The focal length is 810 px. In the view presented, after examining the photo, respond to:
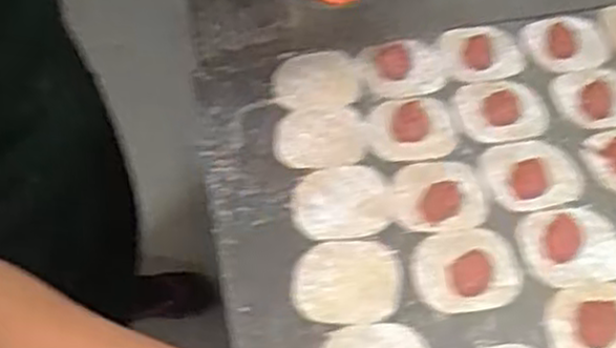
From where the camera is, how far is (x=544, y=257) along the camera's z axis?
648 mm

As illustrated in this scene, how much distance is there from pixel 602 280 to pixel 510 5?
41.7 centimetres

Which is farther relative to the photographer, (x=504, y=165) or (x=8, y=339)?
(x=504, y=165)

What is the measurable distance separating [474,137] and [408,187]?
89mm

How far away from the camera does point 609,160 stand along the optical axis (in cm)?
70.9

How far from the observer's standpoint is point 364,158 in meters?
0.720

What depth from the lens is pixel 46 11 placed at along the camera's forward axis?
2.380ft

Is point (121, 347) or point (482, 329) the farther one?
point (482, 329)

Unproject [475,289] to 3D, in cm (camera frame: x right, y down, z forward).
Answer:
(13.2, 9.1, 62.6)

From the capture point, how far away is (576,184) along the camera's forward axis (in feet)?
2.270

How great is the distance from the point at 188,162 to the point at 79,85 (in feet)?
2.755

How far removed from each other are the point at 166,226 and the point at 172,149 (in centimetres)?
16.0

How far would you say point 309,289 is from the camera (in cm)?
63.5

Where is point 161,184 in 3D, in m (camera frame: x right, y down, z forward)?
(-0.305, 0.022, 1.698)

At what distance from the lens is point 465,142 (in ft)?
2.403

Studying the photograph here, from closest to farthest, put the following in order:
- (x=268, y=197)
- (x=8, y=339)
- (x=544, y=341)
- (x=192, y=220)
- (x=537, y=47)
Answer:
(x=8, y=339) < (x=544, y=341) < (x=268, y=197) < (x=537, y=47) < (x=192, y=220)

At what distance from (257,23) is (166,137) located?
0.885 meters

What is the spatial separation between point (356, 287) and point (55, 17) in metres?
0.365

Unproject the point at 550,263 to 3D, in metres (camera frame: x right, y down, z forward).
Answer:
(0.196, 0.072, 0.643)

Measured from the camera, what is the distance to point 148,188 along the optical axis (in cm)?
169.9

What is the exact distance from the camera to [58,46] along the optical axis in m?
0.787

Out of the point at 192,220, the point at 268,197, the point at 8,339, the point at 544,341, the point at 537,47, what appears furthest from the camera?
the point at 192,220

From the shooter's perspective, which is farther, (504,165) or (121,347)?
(504,165)
